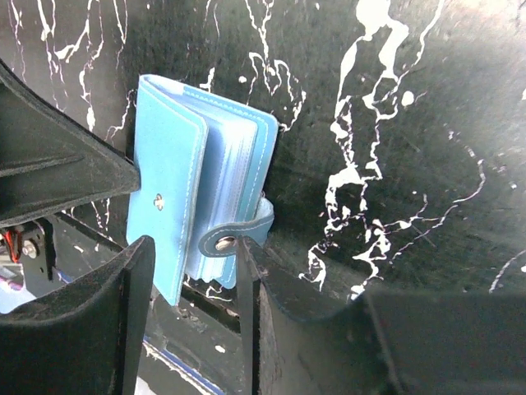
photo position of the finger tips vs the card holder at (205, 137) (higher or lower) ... lower
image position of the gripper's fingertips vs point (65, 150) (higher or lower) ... lower
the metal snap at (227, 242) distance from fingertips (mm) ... 26
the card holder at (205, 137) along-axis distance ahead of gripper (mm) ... 32
